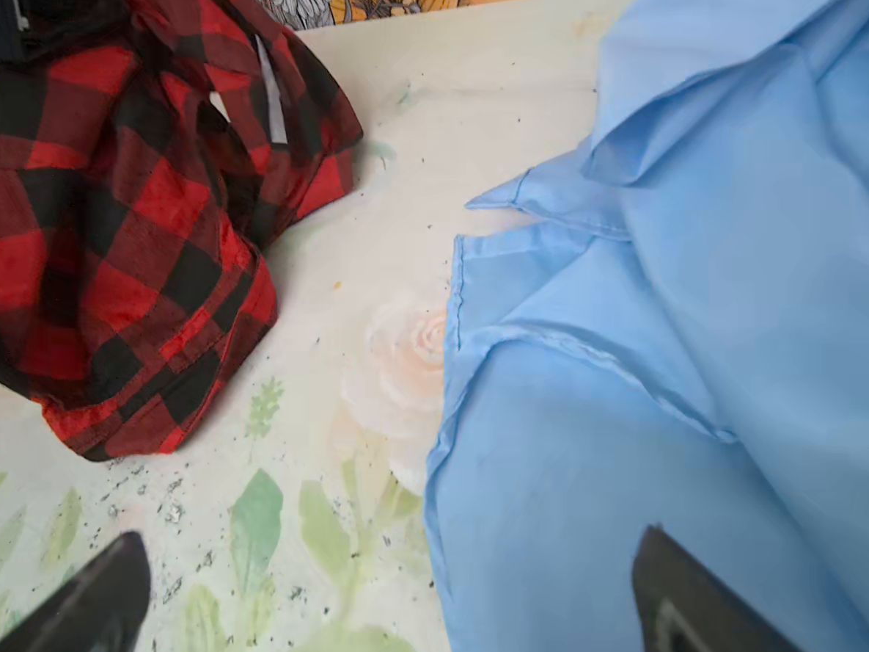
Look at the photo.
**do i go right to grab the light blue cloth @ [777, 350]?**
Yes.

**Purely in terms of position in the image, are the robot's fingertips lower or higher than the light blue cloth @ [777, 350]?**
Lower.

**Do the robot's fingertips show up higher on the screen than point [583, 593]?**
Yes.

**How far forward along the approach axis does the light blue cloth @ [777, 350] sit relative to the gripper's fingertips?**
62mm.

